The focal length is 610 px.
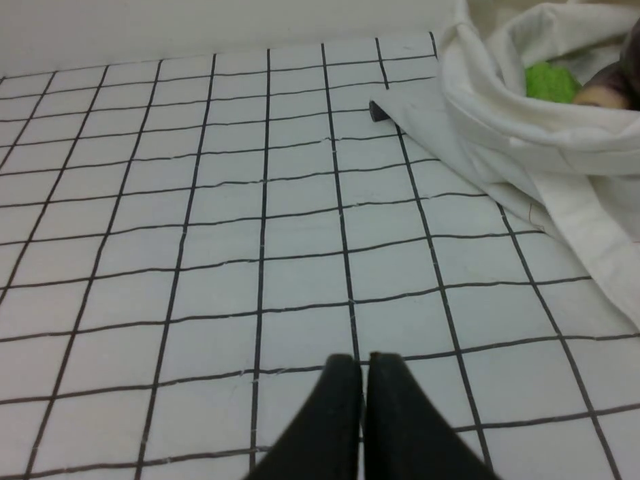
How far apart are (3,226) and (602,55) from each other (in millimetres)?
400

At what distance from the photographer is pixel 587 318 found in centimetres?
29.1

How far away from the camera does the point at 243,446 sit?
0.259 meters

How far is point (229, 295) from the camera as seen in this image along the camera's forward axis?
0.326 metres

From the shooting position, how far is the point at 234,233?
1.193 feet

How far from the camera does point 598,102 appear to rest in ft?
0.952

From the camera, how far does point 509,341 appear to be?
28.5 cm

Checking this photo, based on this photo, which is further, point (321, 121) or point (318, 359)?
point (321, 121)

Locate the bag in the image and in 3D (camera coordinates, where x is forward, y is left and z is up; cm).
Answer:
[628,150], at (25.4, -13.0, 3.8)

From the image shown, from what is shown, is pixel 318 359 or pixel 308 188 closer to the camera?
pixel 318 359

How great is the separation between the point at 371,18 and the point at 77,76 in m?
0.256

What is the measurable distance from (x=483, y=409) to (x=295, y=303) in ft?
0.354

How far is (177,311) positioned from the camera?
32.0 centimetres

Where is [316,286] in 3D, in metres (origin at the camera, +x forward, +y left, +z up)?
(0.325, 0.002, -0.025)

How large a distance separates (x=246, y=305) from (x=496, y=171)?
0.506 feet

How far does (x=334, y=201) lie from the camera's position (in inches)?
14.90

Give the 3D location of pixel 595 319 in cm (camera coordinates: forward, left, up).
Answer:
(28.9, -13.2, -3.8)

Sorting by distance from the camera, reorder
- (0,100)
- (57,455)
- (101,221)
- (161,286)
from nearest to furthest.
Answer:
(57,455), (161,286), (101,221), (0,100)
